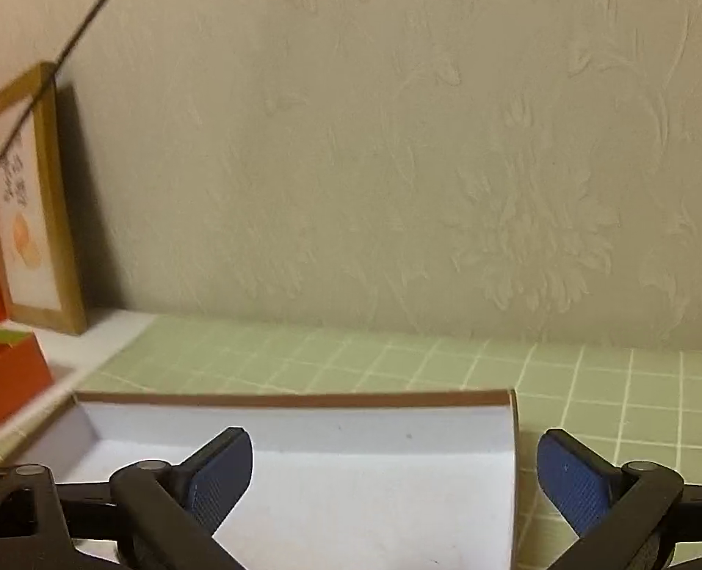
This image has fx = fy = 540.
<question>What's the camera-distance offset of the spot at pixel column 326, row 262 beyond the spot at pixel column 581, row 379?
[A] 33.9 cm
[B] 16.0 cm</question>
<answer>B</answer>
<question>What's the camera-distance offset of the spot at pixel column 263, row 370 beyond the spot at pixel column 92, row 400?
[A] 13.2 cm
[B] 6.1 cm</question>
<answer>B</answer>
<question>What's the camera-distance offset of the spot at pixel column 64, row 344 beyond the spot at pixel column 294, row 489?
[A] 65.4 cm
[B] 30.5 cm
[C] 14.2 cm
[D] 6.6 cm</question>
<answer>B</answer>
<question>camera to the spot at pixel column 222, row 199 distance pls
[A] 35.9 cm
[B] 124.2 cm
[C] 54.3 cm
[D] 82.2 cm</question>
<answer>C</answer>
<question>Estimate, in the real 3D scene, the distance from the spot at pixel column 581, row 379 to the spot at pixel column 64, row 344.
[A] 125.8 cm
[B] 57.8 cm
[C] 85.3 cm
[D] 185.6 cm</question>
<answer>B</answer>
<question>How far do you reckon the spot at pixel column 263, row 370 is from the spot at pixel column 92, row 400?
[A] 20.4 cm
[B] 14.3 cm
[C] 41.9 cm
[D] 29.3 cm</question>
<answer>B</answer>
